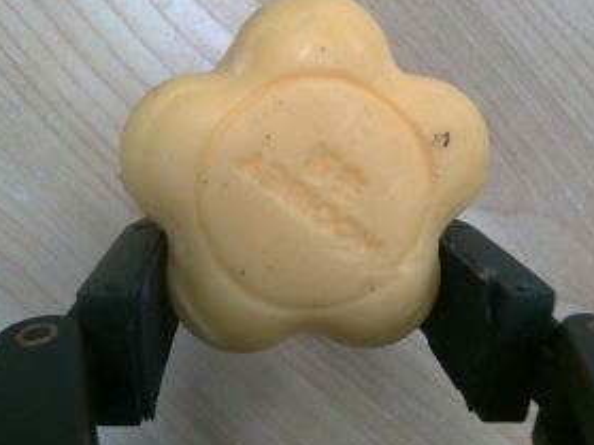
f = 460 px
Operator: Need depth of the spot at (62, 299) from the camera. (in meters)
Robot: About 0.12 m.
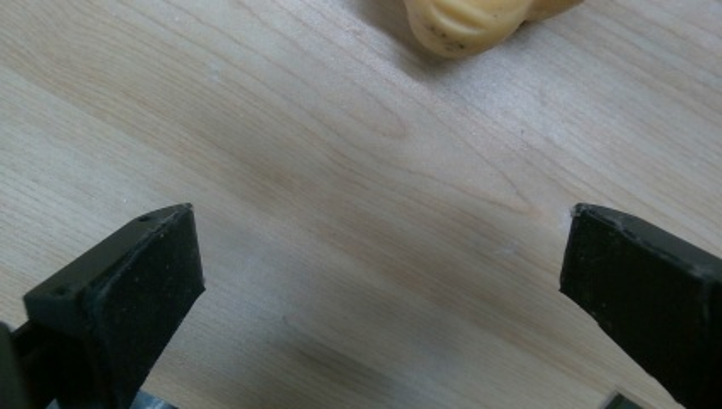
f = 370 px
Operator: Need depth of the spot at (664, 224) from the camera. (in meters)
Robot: About 0.12 m.
